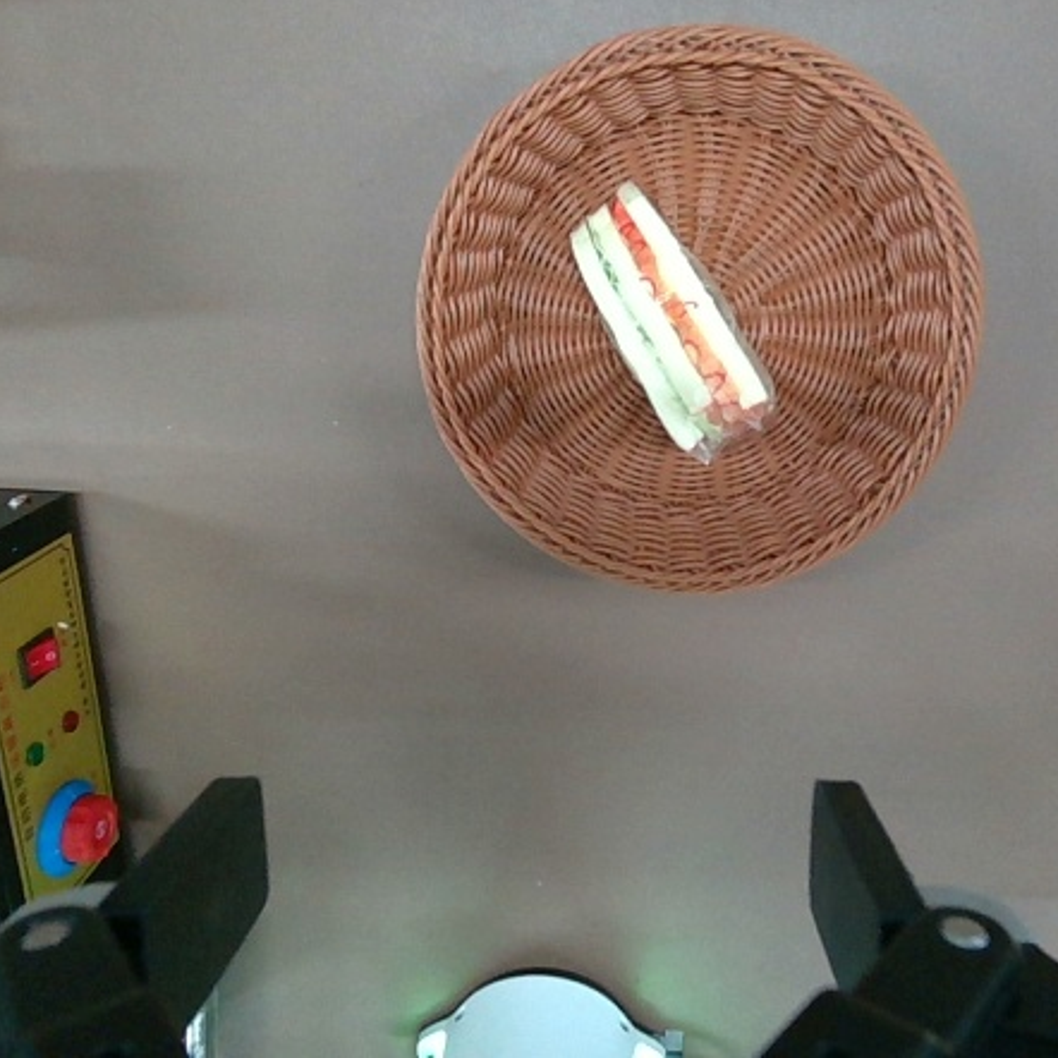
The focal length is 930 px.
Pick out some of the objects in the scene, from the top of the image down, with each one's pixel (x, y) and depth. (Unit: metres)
brown wicker basket: [838, 235], 0.505 m
wrapped sandwich: [664, 314], 0.447 m

